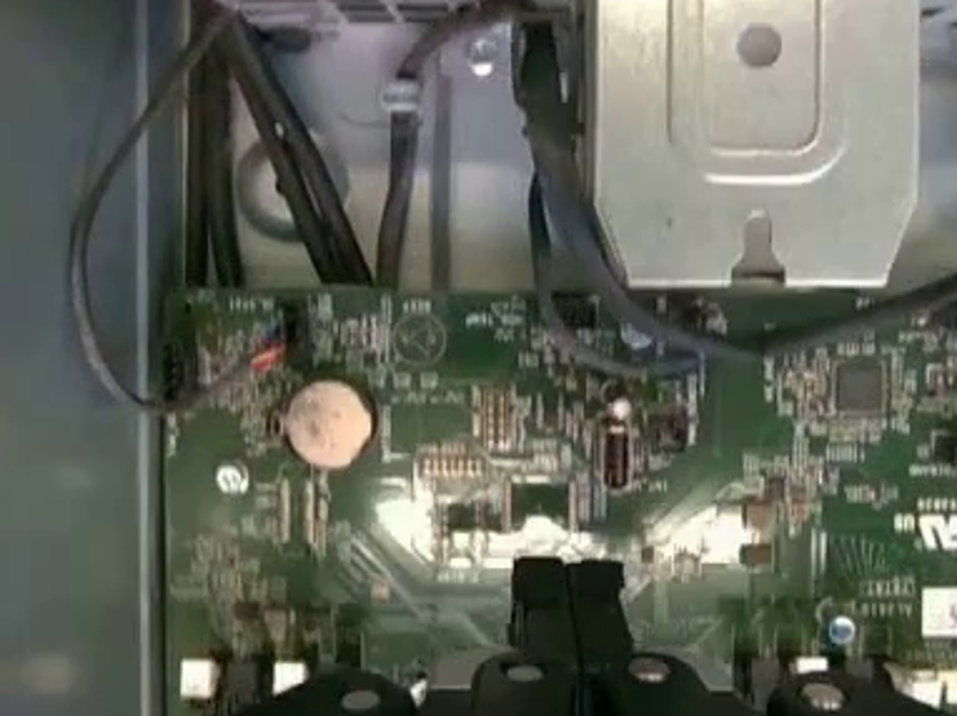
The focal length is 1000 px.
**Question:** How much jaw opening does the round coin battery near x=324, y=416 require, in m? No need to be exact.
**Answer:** approx. 0.02 m

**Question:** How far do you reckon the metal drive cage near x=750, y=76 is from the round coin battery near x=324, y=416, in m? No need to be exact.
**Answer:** approx. 0.13 m

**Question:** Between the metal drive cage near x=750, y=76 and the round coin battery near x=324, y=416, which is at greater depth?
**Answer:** the round coin battery

